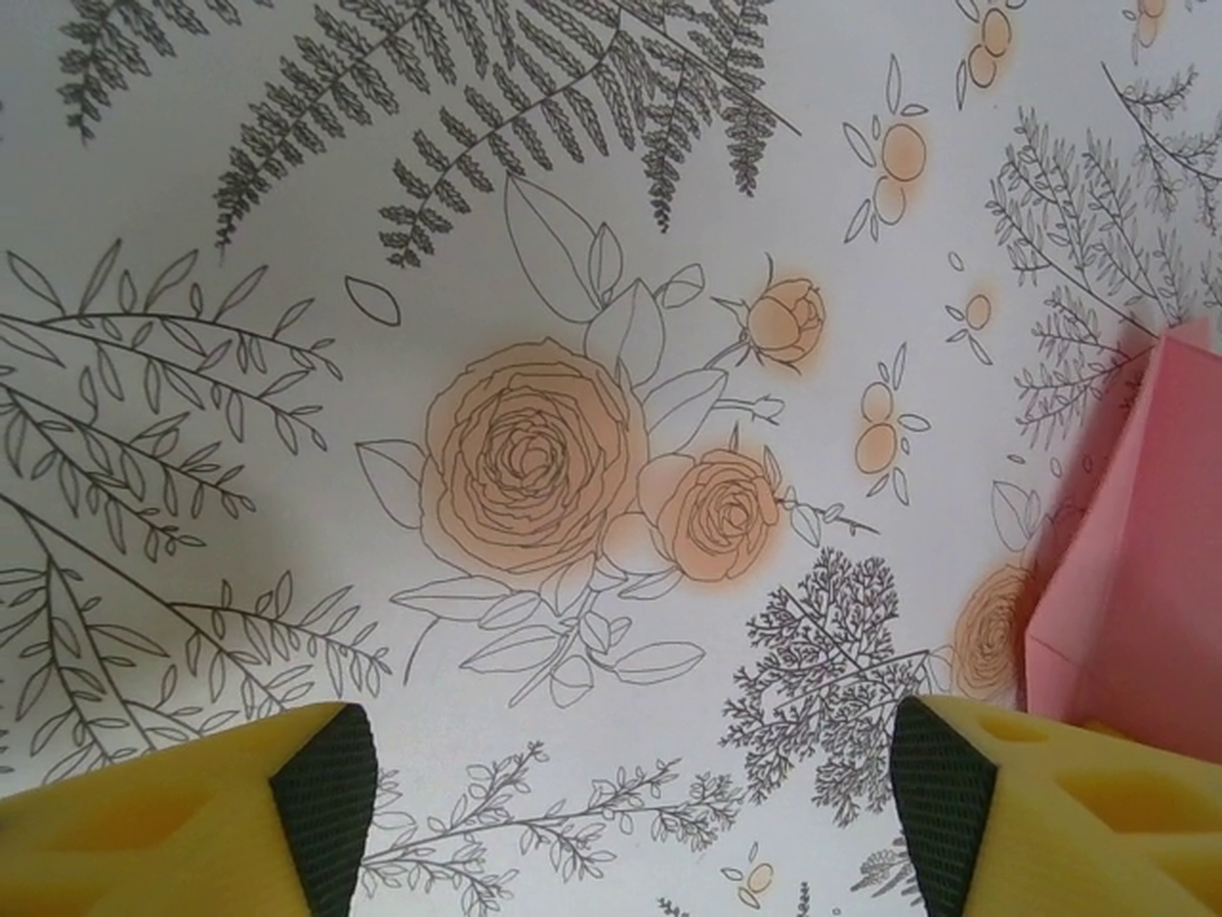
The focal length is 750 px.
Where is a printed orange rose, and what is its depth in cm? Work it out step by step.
Position in the image: (537, 444)
Edge pixels: (451, 562), (596, 365)
Apparent size = sqrt((596 - 451)^2 + (562 - 365)^2) = 245 px
Actual size ≈ 4.0 cm
Distance = focal length * actual size / apparent size = 750 * 4.0 / 245 = 12.2 cm
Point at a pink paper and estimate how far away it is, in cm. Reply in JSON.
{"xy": [1127, 621], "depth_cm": 22.3}
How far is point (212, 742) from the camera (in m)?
0.078
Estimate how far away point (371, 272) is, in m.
0.106
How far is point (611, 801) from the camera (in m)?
0.145
